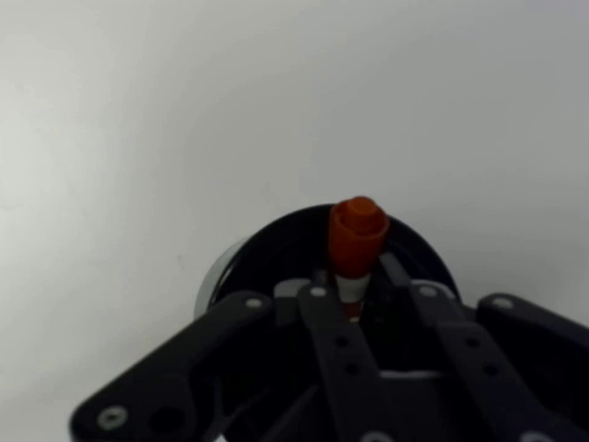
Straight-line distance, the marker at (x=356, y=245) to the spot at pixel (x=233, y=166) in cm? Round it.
12 cm
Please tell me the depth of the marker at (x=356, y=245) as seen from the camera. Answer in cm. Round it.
14 cm
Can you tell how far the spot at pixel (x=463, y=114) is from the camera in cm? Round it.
30 cm
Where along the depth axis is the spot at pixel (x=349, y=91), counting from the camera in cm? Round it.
27 cm
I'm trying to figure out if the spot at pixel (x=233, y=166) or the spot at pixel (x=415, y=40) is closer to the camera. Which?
The spot at pixel (x=233, y=166)
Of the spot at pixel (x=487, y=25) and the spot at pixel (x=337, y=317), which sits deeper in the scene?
The spot at pixel (x=487, y=25)
